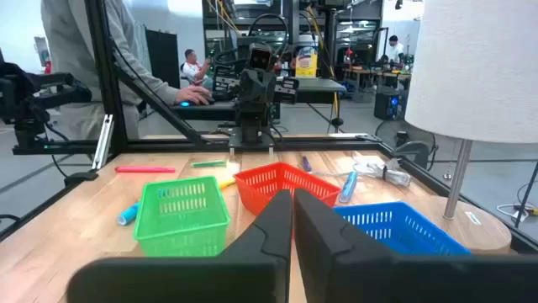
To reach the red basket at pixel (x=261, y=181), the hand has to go left.
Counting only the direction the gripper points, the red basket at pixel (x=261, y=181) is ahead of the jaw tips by 358 mm.
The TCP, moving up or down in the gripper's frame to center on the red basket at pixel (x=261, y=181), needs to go 169 mm down.
